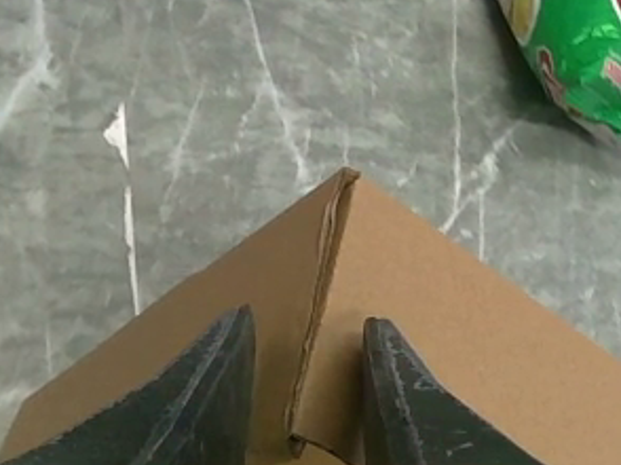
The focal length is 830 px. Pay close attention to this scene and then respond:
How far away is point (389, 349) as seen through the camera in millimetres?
122

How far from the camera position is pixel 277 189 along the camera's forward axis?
15.31 inches

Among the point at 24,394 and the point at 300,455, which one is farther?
the point at 24,394

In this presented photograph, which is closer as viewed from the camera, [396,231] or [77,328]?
[396,231]

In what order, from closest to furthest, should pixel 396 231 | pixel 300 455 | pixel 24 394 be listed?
1. pixel 300 455
2. pixel 396 231
3. pixel 24 394

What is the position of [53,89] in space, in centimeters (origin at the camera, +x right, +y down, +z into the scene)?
(-10.4, -5.8, 33.8)

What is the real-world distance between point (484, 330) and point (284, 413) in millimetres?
54

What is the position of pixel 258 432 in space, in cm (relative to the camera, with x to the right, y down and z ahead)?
(-0.9, 3.4, 14.2)

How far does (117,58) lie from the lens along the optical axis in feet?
1.184

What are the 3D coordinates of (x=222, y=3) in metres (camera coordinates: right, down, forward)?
(-0.042, -0.112, 0.406)

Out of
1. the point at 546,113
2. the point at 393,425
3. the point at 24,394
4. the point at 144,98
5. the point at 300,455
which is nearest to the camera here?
the point at 393,425

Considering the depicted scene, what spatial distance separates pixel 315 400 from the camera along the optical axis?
0.139 metres

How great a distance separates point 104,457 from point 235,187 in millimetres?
294

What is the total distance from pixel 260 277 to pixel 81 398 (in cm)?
8.5

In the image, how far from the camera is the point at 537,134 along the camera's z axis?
527mm

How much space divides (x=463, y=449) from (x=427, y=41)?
432mm

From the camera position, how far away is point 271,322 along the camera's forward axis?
0.158m

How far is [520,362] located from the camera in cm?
17.5

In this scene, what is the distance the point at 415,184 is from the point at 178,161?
0.140m

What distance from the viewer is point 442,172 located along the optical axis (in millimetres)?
462

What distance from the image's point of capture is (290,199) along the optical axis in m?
0.392

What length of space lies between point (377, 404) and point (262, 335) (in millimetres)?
58

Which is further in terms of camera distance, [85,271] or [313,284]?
[85,271]
